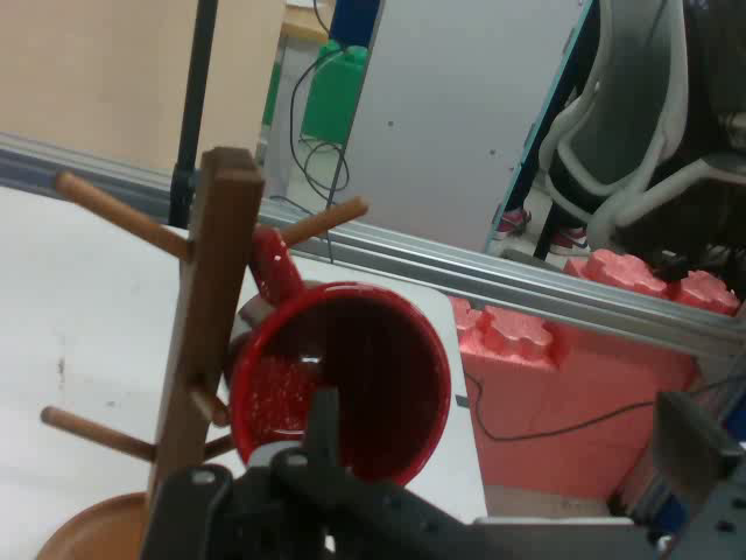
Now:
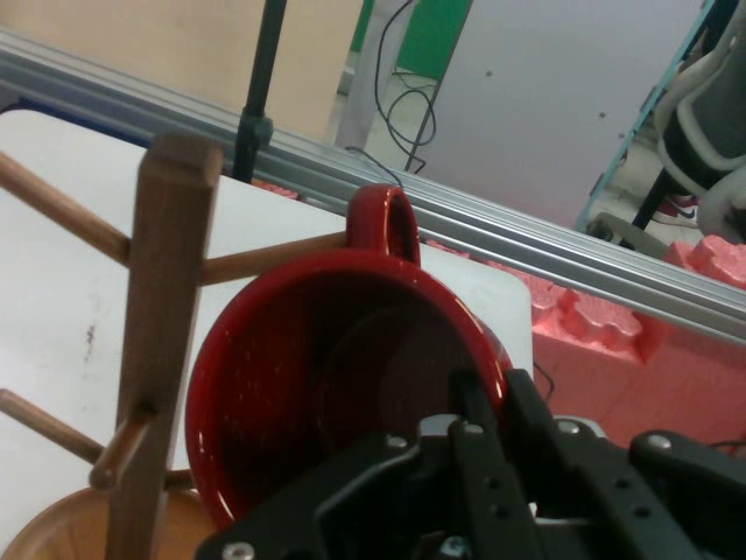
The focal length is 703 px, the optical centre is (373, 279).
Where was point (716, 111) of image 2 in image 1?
[590, 146]
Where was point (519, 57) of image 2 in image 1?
[415, 107]
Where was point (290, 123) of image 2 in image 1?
hidden
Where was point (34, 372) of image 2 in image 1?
[15, 402]
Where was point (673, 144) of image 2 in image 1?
[558, 177]
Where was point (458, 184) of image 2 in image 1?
[375, 225]
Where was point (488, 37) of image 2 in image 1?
[387, 92]
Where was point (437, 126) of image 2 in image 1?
[350, 173]
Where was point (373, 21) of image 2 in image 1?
[282, 88]
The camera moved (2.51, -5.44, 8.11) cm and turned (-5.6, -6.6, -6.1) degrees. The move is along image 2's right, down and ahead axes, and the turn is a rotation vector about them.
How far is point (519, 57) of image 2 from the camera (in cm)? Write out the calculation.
Same point in image 1: (415, 107)
Lens distortion: small
Without the rotation = (415, 107) rotated by (5.6, 6.6, 6.1) degrees = (522, 39)
Shift in y = 39 - 57 = -18 px
Pixels from centre = 39 - 279 = -240 px
Depth = (focal length * move down - pixels from centre * move ahead) / shift = (703 * (-5.44) - (-240) * 8.11) / (-18) = (-3824.32 - (-1946.4)) / (-18) = -1877.92 / (-18) = 104.3 cm
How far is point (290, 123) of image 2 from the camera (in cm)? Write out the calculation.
Same point in image 1: hidden, so can't triangulate
Estimated depth: about 100.9 cm
